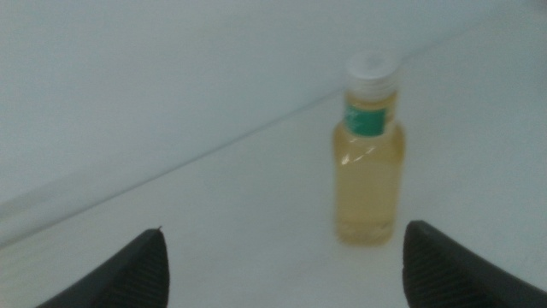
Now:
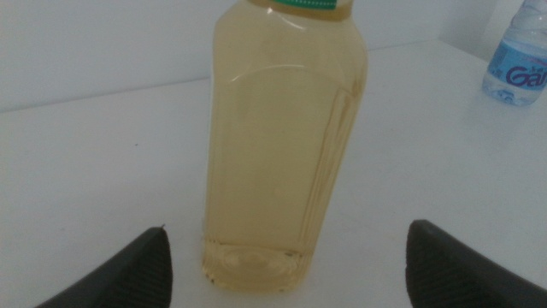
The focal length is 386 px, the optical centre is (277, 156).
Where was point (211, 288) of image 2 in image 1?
[341, 245]
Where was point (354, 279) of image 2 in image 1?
hidden
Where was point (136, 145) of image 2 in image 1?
[287, 164]
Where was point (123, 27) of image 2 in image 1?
[268, 90]
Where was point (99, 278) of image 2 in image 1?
on the gripper
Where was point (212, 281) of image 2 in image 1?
[341, 241]
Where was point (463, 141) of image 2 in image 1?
[518, 129]
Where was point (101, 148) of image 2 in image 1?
[269, 169]
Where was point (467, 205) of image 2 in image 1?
[509, 183]
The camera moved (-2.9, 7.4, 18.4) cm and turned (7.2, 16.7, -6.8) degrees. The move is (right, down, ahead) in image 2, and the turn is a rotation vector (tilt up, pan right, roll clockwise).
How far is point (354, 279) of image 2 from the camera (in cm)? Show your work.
Same point in image 1: hidden, so can't triangulate
Estimated depth ≈ 22.8 cm
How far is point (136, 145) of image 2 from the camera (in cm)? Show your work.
Same point in image 1: (287, 164)
Lens distortion: small
Corrected for the turn = (287, 164) rotated by (-7.2, -16.7, 6.8) degrees = (168, 209)
Shift in y = 209 - 145 = 64 px
Pixels from centre = 209 - 156 = 53 px
Depth = (focal length · move down - pixels from centre · move ahead) / shift = (386 · 7.4 - 53 · 18.4) / 64 = (2856.4 - 975.2) / 64 = 1881.2 / 64 = 29.4 cm
